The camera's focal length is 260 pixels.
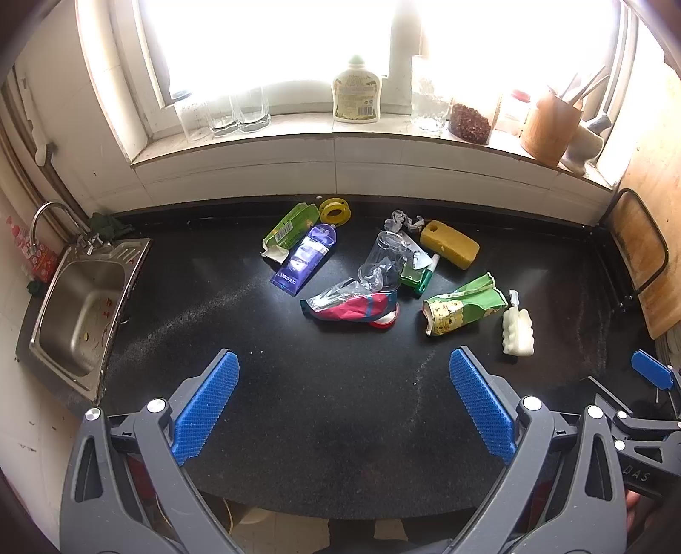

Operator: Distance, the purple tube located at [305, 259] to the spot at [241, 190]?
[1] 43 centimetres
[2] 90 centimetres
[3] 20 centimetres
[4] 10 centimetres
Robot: 3
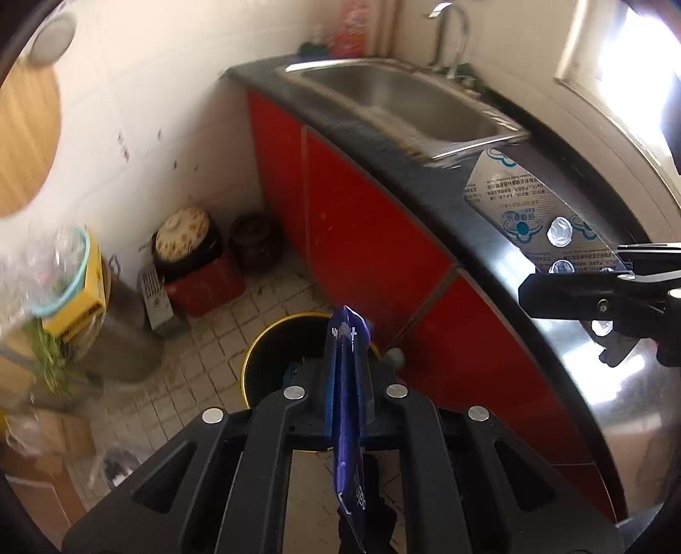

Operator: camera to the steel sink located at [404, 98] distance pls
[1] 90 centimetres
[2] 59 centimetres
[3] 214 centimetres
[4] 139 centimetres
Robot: 2
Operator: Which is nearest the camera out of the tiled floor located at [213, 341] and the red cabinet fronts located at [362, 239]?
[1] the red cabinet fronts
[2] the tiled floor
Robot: 1
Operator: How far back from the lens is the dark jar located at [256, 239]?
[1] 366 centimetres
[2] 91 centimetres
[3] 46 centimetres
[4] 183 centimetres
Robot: 2
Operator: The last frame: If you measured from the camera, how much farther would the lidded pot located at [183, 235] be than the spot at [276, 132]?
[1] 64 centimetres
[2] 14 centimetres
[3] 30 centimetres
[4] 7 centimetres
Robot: 2
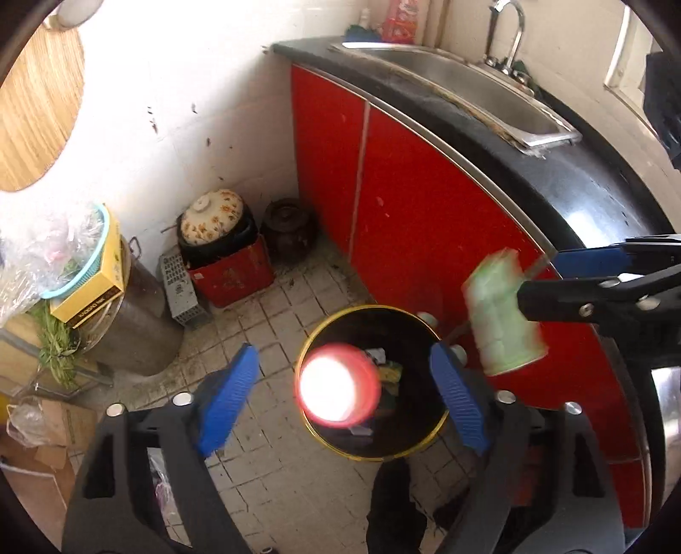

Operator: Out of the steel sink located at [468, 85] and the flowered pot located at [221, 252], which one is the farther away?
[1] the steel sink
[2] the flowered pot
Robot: 2
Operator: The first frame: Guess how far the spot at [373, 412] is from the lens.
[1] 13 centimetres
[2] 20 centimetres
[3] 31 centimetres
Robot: 3
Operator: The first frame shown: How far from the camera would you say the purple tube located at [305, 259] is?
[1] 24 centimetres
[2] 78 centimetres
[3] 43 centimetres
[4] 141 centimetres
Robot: 3
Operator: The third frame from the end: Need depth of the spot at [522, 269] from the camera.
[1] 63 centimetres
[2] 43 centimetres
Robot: 2
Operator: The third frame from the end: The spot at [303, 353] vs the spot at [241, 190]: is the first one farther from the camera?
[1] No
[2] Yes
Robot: 1
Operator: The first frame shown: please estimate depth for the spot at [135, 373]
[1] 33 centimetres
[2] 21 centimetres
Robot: 1
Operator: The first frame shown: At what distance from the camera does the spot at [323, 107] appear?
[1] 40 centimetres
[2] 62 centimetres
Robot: 1
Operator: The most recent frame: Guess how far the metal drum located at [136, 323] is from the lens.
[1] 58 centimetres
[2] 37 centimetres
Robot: 1
